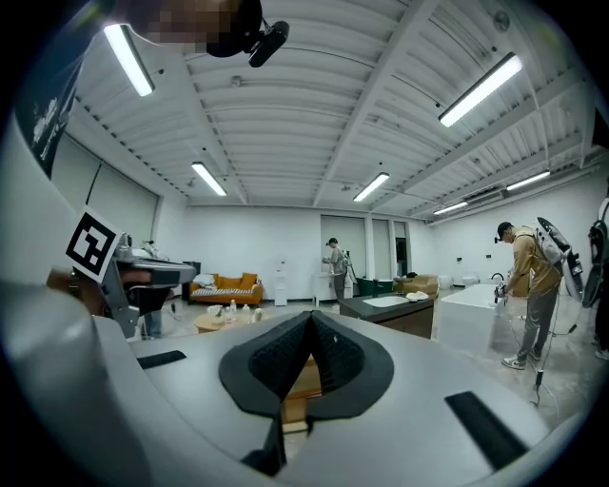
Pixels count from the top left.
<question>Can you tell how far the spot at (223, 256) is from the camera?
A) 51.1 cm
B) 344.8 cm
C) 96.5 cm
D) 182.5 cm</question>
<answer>B) 344.8 cm</answer>
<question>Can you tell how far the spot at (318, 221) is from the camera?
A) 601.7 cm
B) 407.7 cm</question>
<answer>B) 407.7 cm</answer>
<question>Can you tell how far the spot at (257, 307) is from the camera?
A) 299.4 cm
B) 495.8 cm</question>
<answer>A) 299.4 cm</answer>
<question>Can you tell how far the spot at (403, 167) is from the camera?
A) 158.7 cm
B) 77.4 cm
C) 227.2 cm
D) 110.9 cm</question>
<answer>C) 227.2 cm</answer>
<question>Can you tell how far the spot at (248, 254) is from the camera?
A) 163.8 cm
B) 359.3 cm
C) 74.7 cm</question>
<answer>B) 359.3 cm</answer>
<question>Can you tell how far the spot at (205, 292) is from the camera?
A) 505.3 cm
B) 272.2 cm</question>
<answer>B) 272.2 cm</answer>
